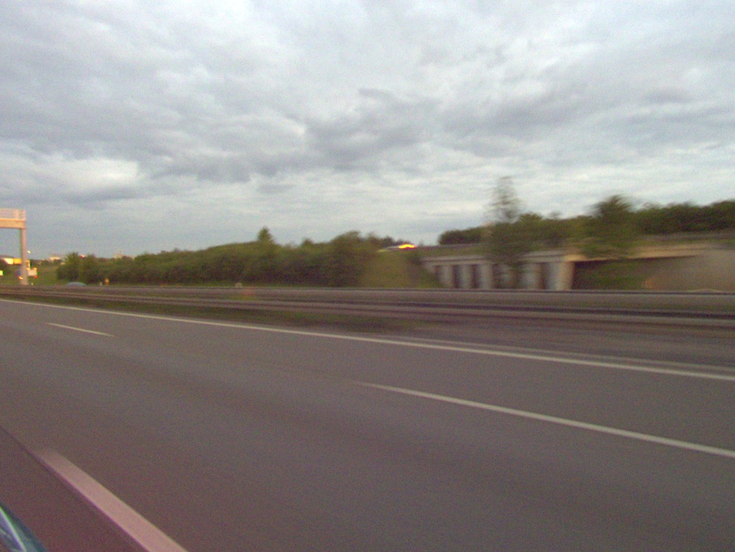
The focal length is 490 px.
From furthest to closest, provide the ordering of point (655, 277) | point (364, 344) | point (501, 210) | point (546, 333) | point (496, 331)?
point (655, 277) → point (501, 210) → point (496, 331) → point (546, 333) → point (364, 344)

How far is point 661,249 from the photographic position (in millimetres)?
49847

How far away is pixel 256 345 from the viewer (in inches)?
479

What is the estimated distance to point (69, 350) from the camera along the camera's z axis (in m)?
11.9

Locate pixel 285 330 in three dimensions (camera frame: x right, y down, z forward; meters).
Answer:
(-2.57, 1.68, 15.69)

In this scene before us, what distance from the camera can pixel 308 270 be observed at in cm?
6332

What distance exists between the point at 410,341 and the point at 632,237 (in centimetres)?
2838

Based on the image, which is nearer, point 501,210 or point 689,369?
point 689,369

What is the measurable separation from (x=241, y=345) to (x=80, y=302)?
29.6 meters

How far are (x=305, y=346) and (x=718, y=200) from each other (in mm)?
69033

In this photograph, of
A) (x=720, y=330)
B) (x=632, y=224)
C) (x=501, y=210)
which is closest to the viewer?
(x=720, y=330)

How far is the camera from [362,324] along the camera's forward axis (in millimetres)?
15437

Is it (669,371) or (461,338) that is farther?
(461,338)

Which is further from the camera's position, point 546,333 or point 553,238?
point 553,238

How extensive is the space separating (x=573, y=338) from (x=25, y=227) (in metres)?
56.4

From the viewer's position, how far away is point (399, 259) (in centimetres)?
7045

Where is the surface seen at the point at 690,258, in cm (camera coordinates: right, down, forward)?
(3362, -181, 4927)

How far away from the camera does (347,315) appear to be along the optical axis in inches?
587

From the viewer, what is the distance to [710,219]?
2409 inches

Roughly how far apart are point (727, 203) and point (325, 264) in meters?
51.0

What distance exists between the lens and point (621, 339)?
11253 mm

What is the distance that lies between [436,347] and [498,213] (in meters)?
32.7

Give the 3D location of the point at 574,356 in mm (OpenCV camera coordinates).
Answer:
(3999, 1509, 9279)
